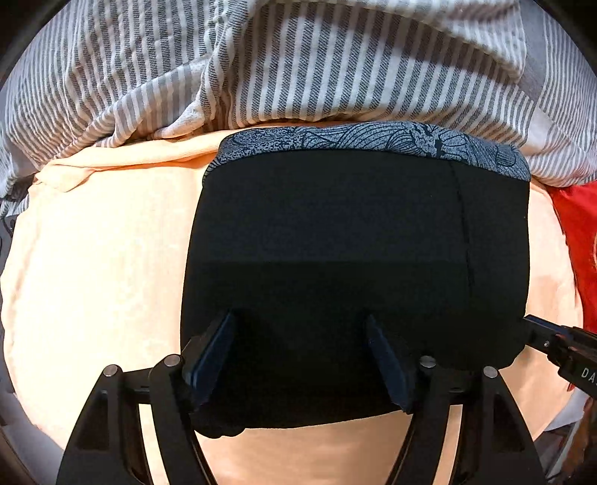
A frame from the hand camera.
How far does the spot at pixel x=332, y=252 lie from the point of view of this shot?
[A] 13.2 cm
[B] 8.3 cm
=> A
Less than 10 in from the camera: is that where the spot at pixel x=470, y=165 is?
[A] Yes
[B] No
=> A
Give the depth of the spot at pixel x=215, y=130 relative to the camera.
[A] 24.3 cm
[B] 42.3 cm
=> A
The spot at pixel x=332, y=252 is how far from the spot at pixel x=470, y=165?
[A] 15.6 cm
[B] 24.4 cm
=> A
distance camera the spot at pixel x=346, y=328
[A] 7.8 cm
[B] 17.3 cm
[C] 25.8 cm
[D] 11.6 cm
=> D
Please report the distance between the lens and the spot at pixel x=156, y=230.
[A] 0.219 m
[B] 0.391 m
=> A
